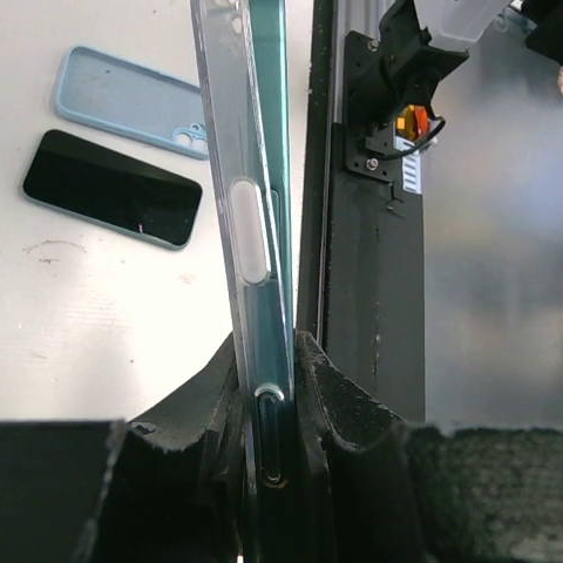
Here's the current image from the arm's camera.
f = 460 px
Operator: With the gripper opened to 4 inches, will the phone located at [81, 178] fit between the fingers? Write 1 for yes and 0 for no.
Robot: 1
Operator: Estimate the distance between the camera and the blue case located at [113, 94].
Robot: The camera is 16.8 inches from the blue case located at [113, 94].
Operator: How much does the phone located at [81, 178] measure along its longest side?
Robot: Maybe 5.7 inches.
